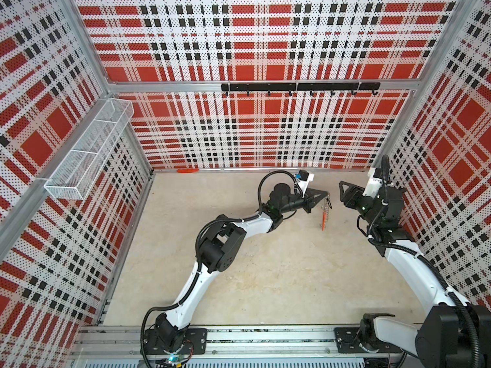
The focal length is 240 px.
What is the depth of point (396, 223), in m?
0.628
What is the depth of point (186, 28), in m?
0.787
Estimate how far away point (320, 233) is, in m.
0.994
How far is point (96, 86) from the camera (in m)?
0.884
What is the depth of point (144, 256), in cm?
94.9
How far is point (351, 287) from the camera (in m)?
0.863
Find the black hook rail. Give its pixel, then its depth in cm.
(311, 87), 90.8 cm
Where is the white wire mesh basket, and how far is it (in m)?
(75, 176), 0.703 m
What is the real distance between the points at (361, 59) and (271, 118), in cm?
40.3
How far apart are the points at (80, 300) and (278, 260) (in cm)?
68.8
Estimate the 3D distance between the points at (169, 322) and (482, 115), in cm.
106.6
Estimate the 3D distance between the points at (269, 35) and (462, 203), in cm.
83.4
